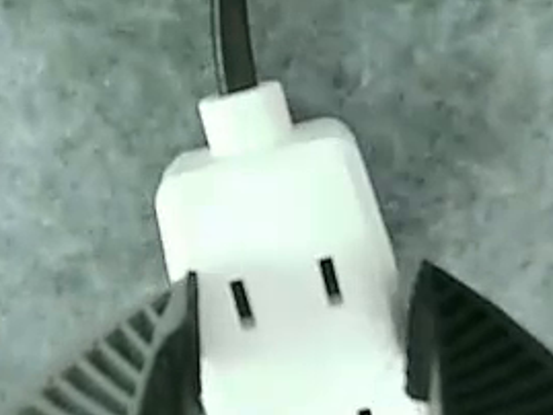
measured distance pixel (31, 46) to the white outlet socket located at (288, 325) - 2.1 inches
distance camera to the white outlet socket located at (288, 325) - 4.7 inches
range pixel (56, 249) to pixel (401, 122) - 2.2 inches
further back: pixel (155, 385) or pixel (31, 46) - Pixel (31, 46)
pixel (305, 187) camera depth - 4.5 inches
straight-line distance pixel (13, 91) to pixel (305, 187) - 1.8 inches
